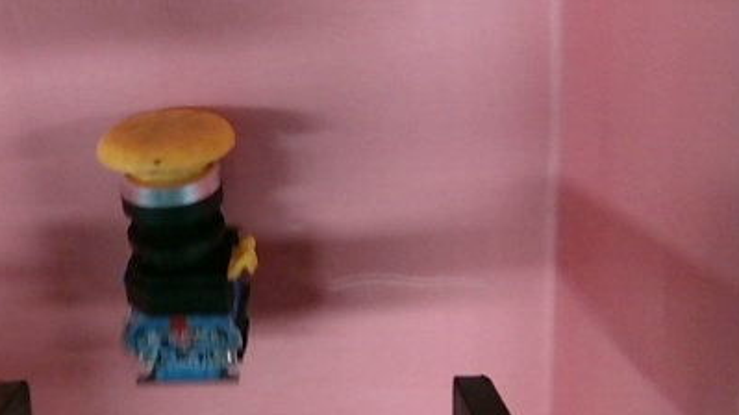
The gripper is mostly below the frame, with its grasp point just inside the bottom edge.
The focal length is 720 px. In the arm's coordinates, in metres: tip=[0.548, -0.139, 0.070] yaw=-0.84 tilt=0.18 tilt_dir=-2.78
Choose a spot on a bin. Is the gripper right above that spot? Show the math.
Bin: at (658, 60)
Going straight down, the gripper lands at: (271, 252)
Error right in the image ≈ 0.095 m
Error up in the image ≈ 0.073 m
Image right, in the arm's axes = (cos(yaw), sin(yaw)) = (cos(-0.84), sin(-0.84)) = (0.667, -0.745)
Image up, in the arm's axes = (-sin(yaw), cos(yaw)) = (0.745, 0.667)
Move = error right × image right + error up × image up = 0.095 × (0.667, -0.745) + 0.073 × (0.745, 0.667) = (0.118, -0.022) m
Target = tip + move = (0.548, -0.139) + (0.118, -0.022) = (0.666, -0.161) m
Length of the move = √(0.118² + (-0.022)²) = 0.120 m
Lined up (within 0.02 m)? 0.120 ≥ 0.02, so no
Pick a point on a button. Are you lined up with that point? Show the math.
Button: at (180, 247)
Going straight down, the gripper lands at: (271, 252)
Error right in the image ≈ -0.024 m
Error up in the image ≈ 0.016 m
Image right, in the arm's axes = (cos(yaw), sin(yaw)) = (cos(-0.84), sin(-0.84)) = (0.667, -0.745)
Image up, in the arm's axes = (-sin(yaw), cos(yaw)) = (0.745, 0.667)
Move = error right × image right + error up × image up = -0.024 × (0.667, -0.745) + 0.016 × (0.745, 0.667) = (-0.004, 0.029) m
Target = tip + move = (0.548, -0.139) + (-0.004, 0.029) = (0.544, -0.110) m
Length of the move = √((-0.004)² + 0.029²) = 0.029 m
Lined up (within 0.02 m)? 0.029 ≥ 0.02, so no
